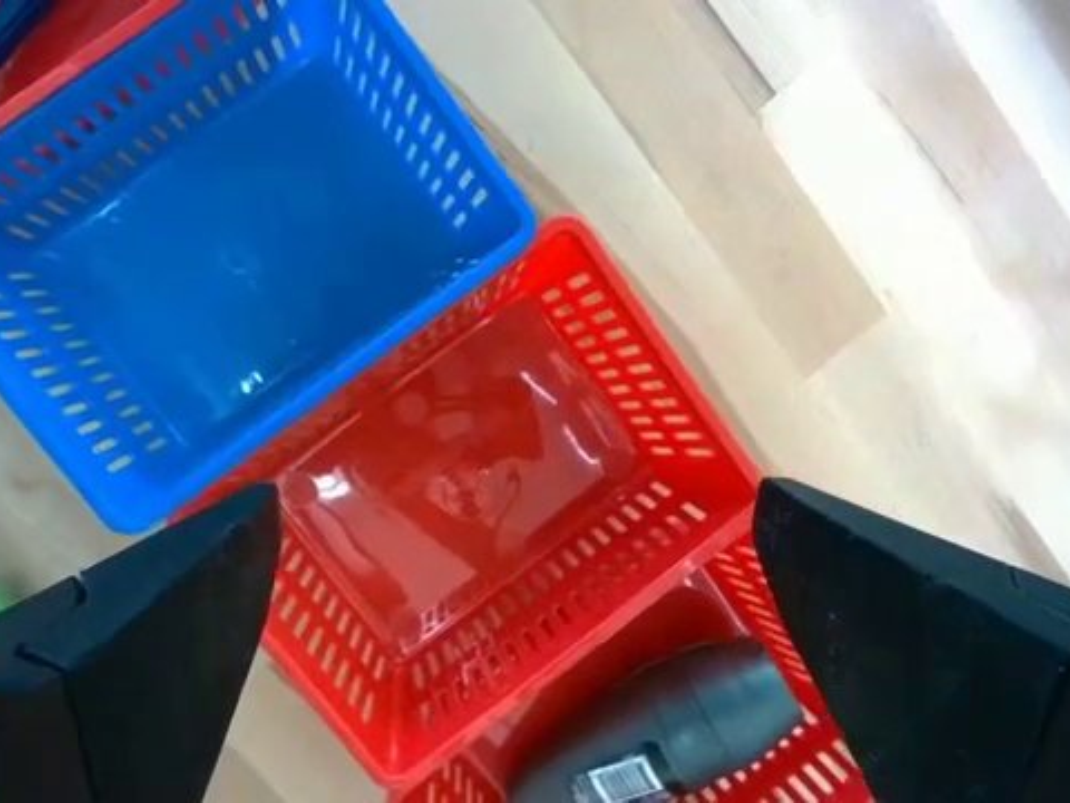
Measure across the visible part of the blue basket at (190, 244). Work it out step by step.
Physical size ≈ 11.2 cm
Edges: (89, 70), (328, 392)
Apparent size = √((328 − 89)² + (392 − 70)²) = 401 px
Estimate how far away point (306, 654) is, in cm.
22.6
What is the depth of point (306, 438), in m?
0.264
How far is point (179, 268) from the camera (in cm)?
25.8
